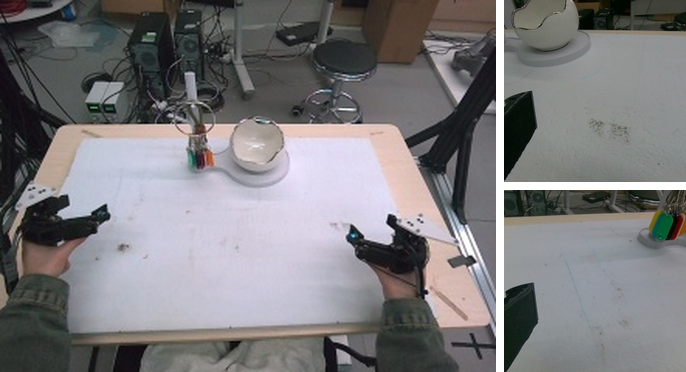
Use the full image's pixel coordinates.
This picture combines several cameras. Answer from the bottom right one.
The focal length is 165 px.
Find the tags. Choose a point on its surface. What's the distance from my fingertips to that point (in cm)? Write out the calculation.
Where the fingertips would meet: at (612, 291), depth ≈ 11.4 cm
Tags: at (666, 225), depth ≈ 28.8 cm
Forward = object depth - fingertip depth = 28.8 - 11.4 = 17.4 cm
Right of the fingertips ≈ 11.0 cm
Down from the fingertips ≈ -10.6 cm
Distance = sqrt(forward^2 + right^2 + down^2) = sqrt(17.4^2 + 11.0^2 + (-10.6)^2) = 23.2 cm
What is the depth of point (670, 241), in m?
0.348
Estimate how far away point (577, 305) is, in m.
0.215
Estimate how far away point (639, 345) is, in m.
0.187
